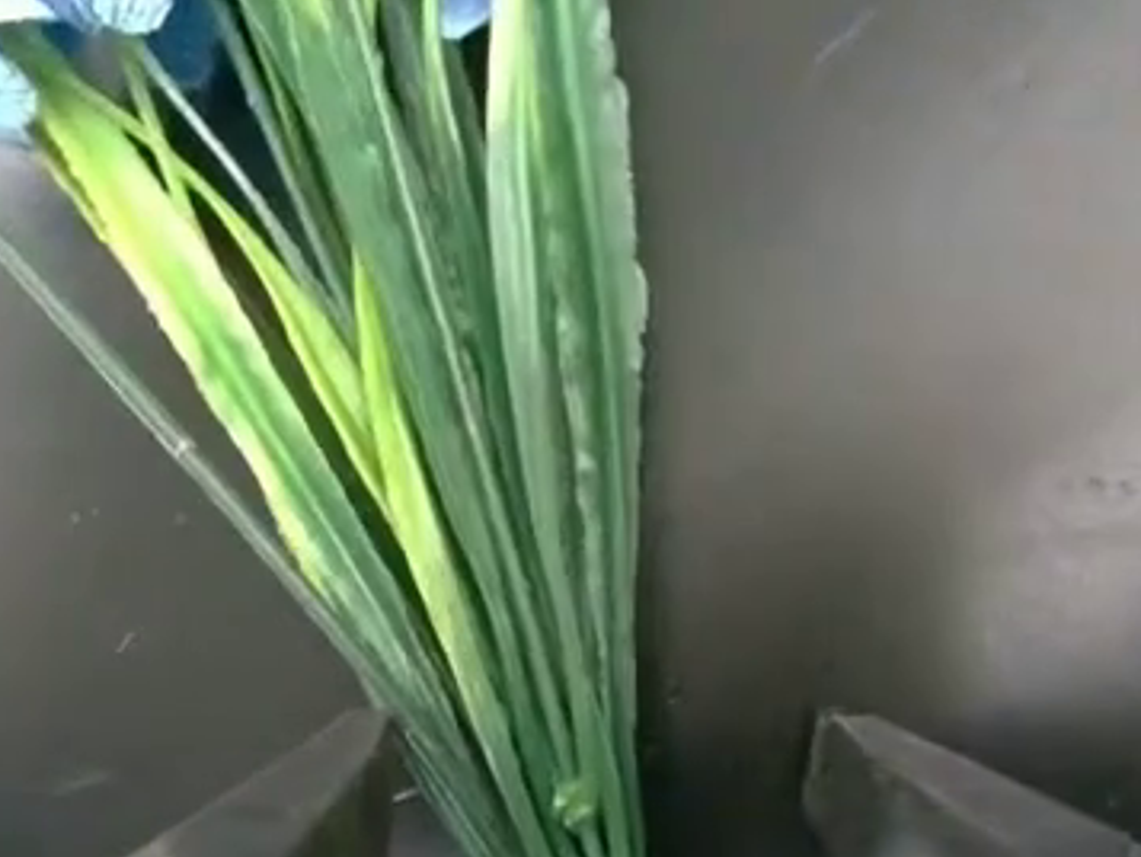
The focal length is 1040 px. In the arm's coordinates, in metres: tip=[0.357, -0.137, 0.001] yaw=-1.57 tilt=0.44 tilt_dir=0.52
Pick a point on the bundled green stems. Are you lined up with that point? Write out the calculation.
Bundled green stems: at (493, 679)
Where the gripper would land: (613, 752)
Error right in the picture ≈ -0.011 m
Error up in the picture ≈ 0.008 m
Picture right, in the arm's axes = (cos(yaw), sin(yaw)) = (cos(-1.57), sin(-1.57)) = (0.001, -1.000)
Picture up, in the arm's axes = (-sin(yaw), cos(yaw)) = (1.000, 0.001)
Move = error right × picture right + error up × picture up = -0.011 × (0.001, -1.000) + 0.008 × (1.000, 0.001) = (0.008, 0.011) m
Target = tip + move = (0.357, -0.137) + (0.008, 0.011) = (0.365, -0.126) m
Length of the move = √(0.008² + 0.011²) = 0.014 m
Lined up (within 0.02 m)? 0.014 < 0.02, so yes
